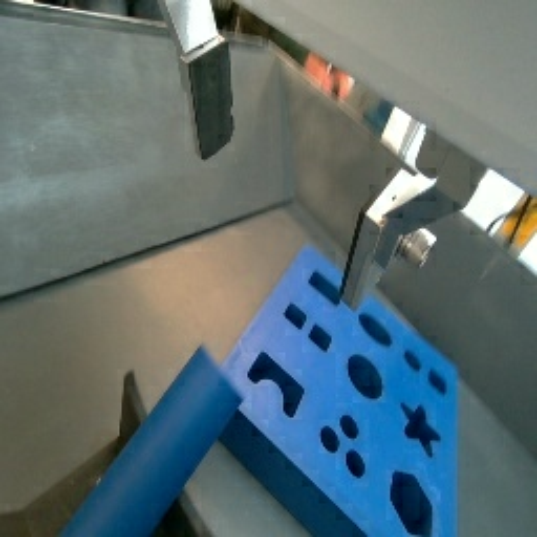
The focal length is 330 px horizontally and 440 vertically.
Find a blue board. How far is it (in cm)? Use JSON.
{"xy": [345, 416], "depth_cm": 31.4}
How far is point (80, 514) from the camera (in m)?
0.186
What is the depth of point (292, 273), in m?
0.408
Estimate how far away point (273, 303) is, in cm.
36.7
